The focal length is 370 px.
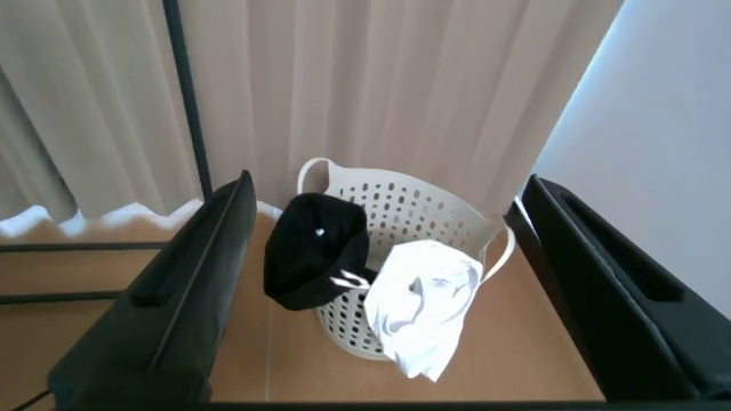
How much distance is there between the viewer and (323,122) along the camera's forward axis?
1014 mm

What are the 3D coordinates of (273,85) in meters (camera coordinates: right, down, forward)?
(-0.219, -0.292, 0.906)

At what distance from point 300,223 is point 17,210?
915 millimetres

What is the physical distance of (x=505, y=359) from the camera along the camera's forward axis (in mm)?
923

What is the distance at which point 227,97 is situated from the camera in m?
0.92

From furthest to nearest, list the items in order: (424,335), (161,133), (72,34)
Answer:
(161,133) > (72,34) > (424,335)

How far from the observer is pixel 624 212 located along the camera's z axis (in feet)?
2.80

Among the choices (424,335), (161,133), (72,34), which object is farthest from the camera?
(161,133)

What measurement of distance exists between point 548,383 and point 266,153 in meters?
0.95

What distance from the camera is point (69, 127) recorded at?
88.4cm

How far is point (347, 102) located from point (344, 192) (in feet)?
0.78

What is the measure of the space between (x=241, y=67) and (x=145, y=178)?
412 millimetres

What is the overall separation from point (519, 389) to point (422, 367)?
0.41m

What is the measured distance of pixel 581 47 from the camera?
2.981 feet

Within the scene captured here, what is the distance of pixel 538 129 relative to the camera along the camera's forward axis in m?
1.08

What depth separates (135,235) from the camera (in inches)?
42.55

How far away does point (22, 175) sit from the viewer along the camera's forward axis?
98.4 cm

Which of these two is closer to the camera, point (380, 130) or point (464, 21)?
point (464, 21)

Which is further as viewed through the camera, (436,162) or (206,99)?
(436,162)

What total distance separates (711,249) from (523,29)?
0.60m

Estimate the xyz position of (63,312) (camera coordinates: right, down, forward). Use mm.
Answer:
(-728, 264, 885)

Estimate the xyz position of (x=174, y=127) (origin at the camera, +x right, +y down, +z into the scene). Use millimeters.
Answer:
(-501, -204, 976)
